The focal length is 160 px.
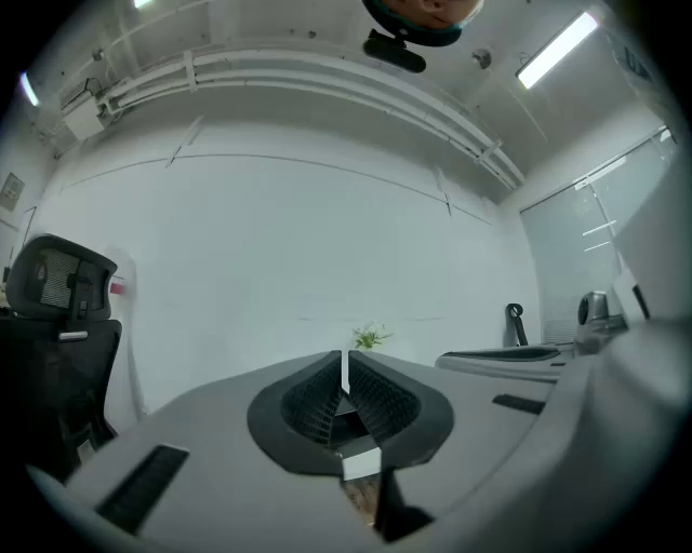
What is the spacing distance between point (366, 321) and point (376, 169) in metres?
1.198

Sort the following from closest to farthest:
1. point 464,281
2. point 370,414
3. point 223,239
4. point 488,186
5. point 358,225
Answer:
point 370,414 → point 223,239 → point 358,225 → point 464,281 → point 488,186

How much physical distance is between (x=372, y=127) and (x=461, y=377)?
6.904 feet

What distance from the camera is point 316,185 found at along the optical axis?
3.303 feet

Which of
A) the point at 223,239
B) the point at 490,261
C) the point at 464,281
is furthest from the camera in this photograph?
the point at 490,261

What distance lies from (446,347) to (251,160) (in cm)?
191.1

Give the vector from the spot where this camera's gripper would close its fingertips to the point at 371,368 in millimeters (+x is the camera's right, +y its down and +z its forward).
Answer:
(6, -2, -29)

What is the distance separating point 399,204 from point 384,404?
4.358ft

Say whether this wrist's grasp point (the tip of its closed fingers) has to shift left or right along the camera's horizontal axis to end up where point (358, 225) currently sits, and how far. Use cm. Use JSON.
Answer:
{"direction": "right", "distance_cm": 7.0}

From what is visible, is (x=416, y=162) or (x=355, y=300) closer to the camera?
(x=355, y=300)

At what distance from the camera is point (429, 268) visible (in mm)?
1118

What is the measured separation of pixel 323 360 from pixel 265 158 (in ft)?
4.420

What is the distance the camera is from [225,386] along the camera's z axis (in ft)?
0.189

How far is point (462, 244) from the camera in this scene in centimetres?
131.1

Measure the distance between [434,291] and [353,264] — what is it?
0.628 metres

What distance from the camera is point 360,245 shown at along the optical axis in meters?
0.992

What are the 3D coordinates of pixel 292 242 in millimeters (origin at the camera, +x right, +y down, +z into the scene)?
(-300, -178, 876)

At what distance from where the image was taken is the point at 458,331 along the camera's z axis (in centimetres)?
107.0

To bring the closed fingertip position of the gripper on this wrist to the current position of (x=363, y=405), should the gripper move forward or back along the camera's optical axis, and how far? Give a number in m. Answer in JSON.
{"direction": "back", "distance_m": 0.023}

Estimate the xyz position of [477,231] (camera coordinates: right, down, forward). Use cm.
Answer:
(141.9, -46.4, 146.3)

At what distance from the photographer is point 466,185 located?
1682 mm

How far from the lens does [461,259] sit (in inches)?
49.34

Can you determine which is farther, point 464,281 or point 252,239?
point 464,281

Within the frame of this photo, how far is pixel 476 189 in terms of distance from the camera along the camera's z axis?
1.760 meters

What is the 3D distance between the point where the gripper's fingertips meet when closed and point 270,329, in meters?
0.774

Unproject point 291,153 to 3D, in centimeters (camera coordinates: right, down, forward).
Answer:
(-40.6, -89.4, 101.4)

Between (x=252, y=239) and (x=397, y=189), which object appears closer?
(x=252, y=239)
